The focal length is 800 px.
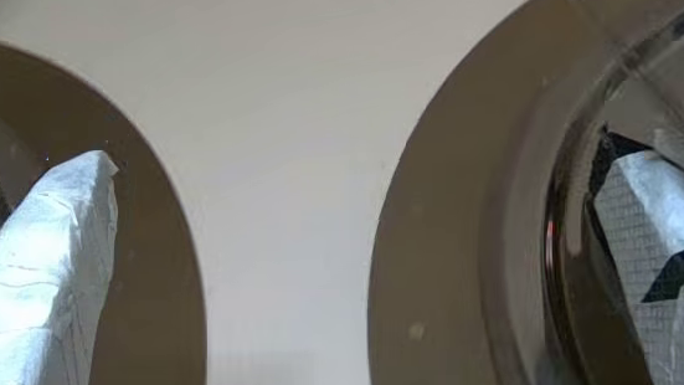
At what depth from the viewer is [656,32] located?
22.1 cm

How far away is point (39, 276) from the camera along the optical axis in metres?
0.088

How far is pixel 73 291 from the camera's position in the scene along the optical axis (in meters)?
0.090

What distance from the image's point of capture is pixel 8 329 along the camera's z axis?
0.259 feet

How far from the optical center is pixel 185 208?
0.668 ft

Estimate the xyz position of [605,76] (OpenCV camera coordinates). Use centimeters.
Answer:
(6.7, -3.0, 21.1)

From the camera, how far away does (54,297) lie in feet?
0.278

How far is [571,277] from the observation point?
0.176m

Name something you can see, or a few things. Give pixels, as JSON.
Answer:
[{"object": "well", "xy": [454, 258]}]

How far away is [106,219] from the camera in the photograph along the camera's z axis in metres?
0.112
